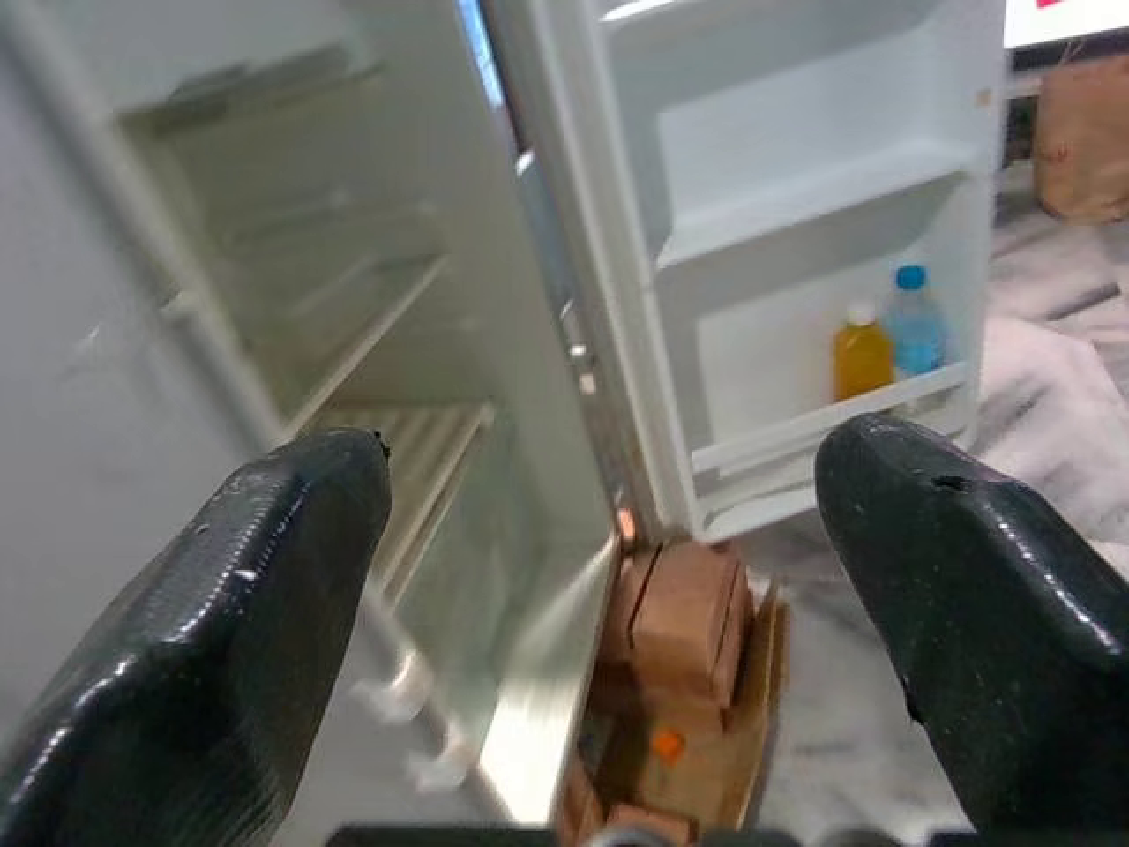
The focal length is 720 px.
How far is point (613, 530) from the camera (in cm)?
88.4
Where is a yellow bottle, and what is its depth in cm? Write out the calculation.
Pixel: (865, 348)
Edges: (861, 302), (865, 392)
Span in the image = sqrt((865 - 861)^2 + (392 - 302)^2) = 90 px
Physical span: about 9.7 cm
Distance from the camera = focal length * physical span / span in the image = 720 * 9.7 / 90 = 77.6 cm
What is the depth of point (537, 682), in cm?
73.2
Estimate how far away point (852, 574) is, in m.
0.101
